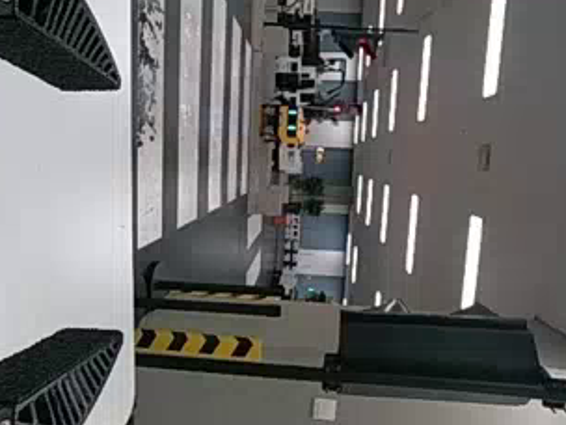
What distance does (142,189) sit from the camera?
8.013 ft

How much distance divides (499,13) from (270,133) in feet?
13.289

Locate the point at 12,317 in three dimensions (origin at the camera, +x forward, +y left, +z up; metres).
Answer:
(0.375, 0.257, -0.100)

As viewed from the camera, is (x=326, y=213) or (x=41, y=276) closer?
(x=41, y=276)

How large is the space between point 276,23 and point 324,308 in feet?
16.135

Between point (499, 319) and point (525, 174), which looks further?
point (525, 174)

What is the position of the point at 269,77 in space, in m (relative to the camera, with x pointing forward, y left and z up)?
(7.865, 0.277, 2.642)

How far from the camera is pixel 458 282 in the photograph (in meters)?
4.402

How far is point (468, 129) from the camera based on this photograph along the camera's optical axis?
4392 millimetres

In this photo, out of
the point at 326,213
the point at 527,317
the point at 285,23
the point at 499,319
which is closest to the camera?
the point at 499,319

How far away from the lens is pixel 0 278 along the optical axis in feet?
1.179

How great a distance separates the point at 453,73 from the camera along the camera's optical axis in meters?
4.943

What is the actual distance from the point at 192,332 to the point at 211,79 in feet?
8.207

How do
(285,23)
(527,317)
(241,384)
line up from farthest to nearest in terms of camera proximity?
(285,23) > (527,317) > (241,384)

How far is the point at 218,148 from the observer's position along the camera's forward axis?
430.6 centimetres

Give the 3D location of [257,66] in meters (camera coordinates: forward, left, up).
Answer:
(6.553, 0.413, 2.388)

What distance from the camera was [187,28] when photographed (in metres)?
3.078

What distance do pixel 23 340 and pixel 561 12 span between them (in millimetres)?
3612

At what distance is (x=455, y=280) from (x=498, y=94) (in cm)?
201.0

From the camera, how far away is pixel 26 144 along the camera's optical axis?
1.261ft

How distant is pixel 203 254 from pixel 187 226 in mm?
682

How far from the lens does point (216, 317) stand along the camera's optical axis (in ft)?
8.388

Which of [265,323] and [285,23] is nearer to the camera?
[265,323]
